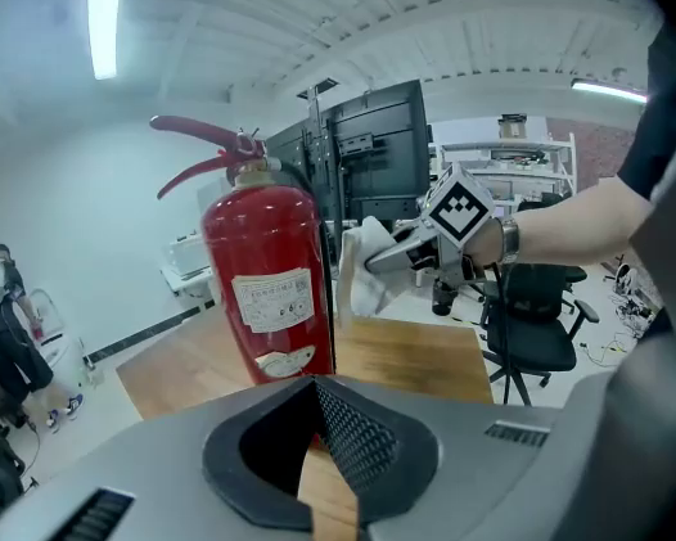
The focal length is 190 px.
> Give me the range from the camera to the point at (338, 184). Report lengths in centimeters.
99.0 centimeters
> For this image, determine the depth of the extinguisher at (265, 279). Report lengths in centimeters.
15.9 centimeters
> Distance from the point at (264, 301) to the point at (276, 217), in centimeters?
7.4 centimeters
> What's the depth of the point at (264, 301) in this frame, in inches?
6.4 inches
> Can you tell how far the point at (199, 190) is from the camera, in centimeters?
172.6 centimeters
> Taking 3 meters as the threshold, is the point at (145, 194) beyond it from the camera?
no
